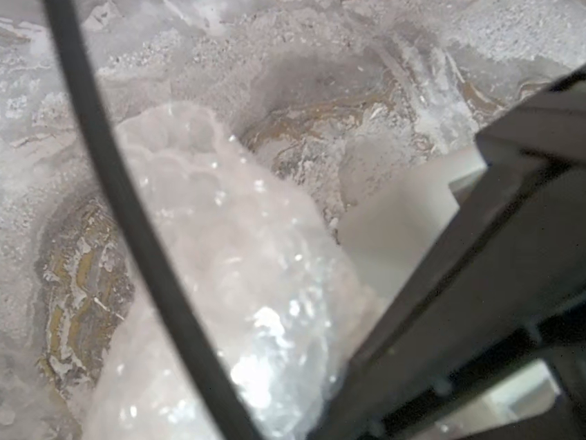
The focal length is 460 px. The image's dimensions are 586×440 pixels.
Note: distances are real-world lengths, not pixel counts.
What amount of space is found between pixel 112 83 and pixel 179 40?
0.040m

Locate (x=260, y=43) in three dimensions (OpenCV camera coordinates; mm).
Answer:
(-18, -79, 242)

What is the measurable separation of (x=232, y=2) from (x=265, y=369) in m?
0.200

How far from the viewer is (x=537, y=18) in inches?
13.09

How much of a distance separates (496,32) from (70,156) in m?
0.251

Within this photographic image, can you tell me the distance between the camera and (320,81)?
9.75 inches

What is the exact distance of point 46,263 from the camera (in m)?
0.161

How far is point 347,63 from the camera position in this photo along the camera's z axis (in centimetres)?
25.9

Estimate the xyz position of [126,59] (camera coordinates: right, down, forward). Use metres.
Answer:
(-0.075, -0.066, 0.208)

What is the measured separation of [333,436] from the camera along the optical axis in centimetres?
8.6

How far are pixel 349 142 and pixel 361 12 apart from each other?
0.076m

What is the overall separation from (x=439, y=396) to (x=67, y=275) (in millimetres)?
137

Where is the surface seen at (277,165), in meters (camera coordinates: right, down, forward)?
(-0.009, -0.022, 0.219)

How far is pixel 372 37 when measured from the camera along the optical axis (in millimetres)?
273

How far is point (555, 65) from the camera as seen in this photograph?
0.323 metres

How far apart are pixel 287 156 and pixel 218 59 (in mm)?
54

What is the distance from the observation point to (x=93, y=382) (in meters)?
0.152

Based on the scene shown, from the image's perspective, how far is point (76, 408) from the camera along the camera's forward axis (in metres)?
0.146
